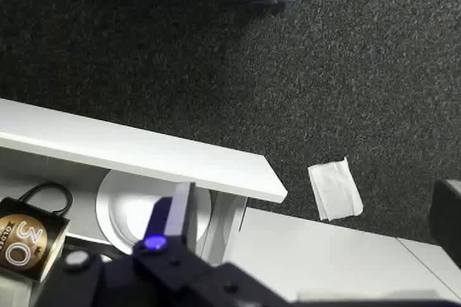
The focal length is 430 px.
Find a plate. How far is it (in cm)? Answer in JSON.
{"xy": [131, 192], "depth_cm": 58.8}
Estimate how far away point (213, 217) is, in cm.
64.6
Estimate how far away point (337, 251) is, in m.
1.115
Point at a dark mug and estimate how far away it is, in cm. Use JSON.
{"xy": [22, 236], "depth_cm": 54.4}
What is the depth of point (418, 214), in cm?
146.5
